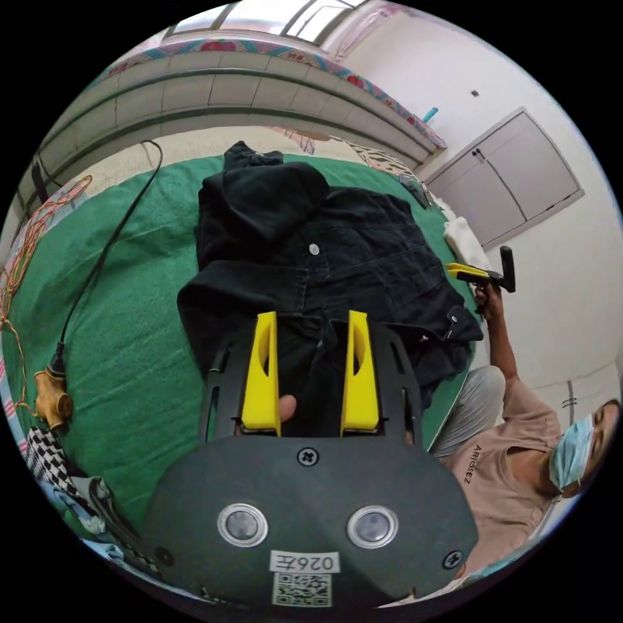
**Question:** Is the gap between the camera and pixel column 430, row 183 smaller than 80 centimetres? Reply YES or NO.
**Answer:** NO

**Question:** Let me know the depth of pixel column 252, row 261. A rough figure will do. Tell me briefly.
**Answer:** 23 centimetres, roughly.

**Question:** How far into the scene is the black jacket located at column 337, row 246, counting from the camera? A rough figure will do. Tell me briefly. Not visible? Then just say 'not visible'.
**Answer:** I'd say 32 centimetres.

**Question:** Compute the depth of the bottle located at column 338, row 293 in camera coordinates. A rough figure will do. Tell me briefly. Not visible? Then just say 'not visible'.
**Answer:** not visible

